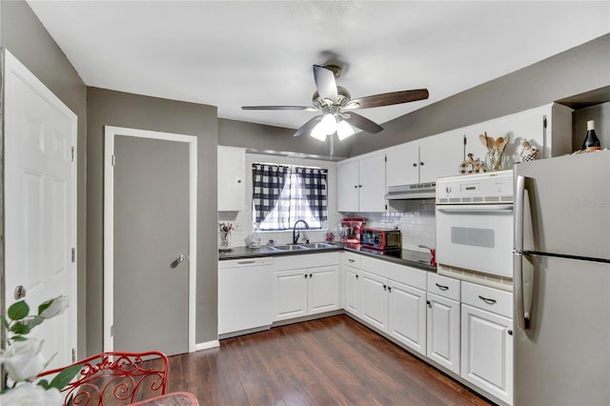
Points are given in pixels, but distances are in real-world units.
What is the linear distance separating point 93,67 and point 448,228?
3.12 m

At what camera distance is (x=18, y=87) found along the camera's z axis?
1.37m

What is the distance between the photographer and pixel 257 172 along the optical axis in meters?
3.96

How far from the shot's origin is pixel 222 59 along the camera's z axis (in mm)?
2078

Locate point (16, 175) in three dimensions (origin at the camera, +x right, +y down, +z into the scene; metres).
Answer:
(-1.38, -0.13, 1.37)

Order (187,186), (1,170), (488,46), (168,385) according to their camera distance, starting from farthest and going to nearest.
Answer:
(187,186) → (168,385) → (488,46) → (1,170)

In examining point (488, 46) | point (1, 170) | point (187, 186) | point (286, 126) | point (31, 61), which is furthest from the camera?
point (286, 126)

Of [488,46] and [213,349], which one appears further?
[213,349]

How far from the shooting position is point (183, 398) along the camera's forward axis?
1.23 meters

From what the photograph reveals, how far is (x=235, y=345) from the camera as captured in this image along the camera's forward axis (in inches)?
117

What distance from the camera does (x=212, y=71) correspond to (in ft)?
7.44

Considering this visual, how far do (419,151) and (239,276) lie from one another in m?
2.39

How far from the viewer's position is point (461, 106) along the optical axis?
8.68ft

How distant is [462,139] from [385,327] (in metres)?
2.03

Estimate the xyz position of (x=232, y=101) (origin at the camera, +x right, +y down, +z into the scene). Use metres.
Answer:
(-0.74, -1.03, 2.89)

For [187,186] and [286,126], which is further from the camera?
[286,126]

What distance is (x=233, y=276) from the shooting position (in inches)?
123

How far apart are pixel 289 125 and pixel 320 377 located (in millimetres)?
2850

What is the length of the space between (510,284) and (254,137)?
2959 millimetres

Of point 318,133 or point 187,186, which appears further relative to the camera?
point 187,186

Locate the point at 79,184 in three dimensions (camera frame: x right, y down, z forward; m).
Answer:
(-1.78, -0.15, 2.25)

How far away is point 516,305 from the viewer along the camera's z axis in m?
1.70

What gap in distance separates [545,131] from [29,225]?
10.8 feet
